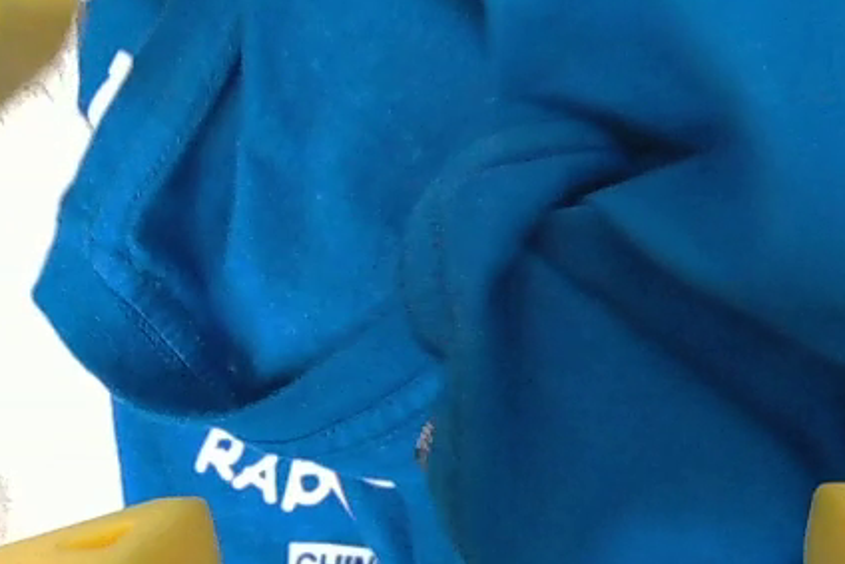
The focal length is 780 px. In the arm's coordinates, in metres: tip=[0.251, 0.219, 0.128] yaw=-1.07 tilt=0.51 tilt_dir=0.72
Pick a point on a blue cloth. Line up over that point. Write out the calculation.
Blue cloth: pixel (551, 138)
Spot straight below the gripper: (535, 464)
Gap right in the image ≈ 0.003 m
Gap up in the image ≈ 0.054 m
Image right, in the arm's axes = (cos(yaw), sin(yaw)) = (cos(-1.07), sin(-1.07)) = (0.480, -0.877)
Image up, in the arm's axes = (-sin(yaw), cos(yaw)) = (0.877, 0.480)
Move = gap right * image right + gap up * image up = 0.003 * (0.480, -0.877) + 0.054 * (0.877, 0.480) = (0.049, 0.023) m
Goal = tip + move = (0.251, 0.219) + (0.049, 0.023) = (0.300, 0.242) m
Length of the move = sqrt(0.049^2 + 0.023^2) = 0.054 m
Lined up to begin with (within 0.02 m)? 0.054 >= 0.02, so no
